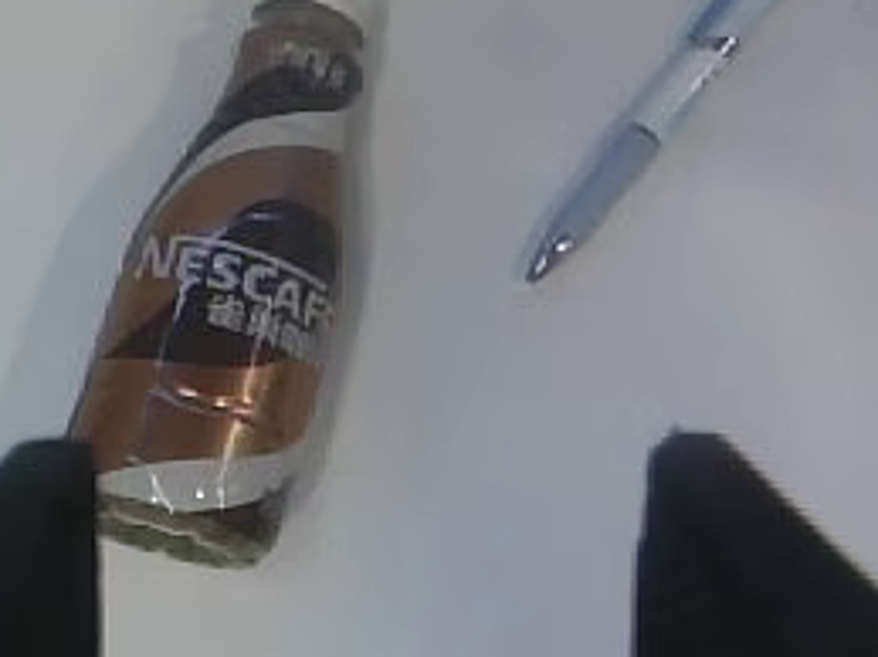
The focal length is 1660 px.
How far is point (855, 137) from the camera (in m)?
0.489
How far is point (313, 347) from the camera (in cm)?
41.8
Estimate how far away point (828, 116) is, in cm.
49.1
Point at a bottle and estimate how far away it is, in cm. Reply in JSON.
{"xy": [211, 350], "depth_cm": 40.1}
